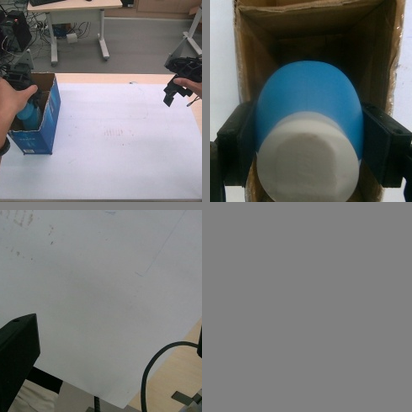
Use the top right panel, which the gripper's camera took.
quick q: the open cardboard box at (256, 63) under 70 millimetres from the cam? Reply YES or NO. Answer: NO
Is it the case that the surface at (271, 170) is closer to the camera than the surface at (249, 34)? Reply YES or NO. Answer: YES
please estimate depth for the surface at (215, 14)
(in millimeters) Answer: 274 millimetres
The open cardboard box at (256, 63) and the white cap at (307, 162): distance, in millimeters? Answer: 101 millimetres
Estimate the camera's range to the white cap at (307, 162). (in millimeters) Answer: 67 millimetres
